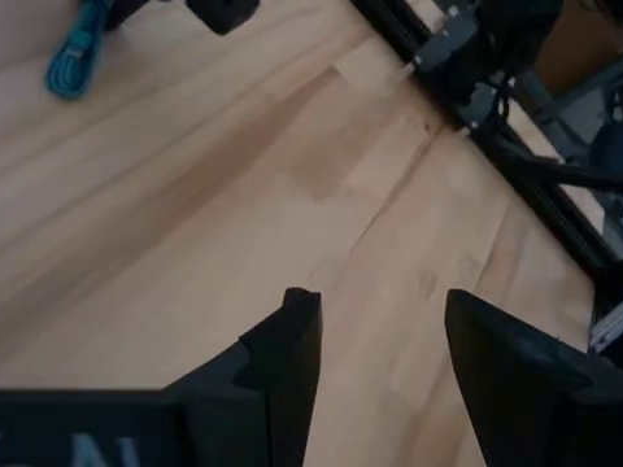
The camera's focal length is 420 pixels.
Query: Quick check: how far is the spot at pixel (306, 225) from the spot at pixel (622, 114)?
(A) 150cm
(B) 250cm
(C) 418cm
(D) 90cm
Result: B
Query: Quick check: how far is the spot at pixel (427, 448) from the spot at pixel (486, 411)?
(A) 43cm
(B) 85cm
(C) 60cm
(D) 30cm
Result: D
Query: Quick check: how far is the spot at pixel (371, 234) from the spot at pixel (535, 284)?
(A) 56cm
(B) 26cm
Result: B
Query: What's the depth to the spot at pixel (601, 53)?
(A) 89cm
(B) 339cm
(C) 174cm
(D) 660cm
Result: C
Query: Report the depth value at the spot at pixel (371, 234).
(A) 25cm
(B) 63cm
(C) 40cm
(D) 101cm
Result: C
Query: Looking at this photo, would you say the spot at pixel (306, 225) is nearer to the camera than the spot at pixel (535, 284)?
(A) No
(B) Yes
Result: B
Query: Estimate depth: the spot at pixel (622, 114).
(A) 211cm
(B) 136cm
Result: A
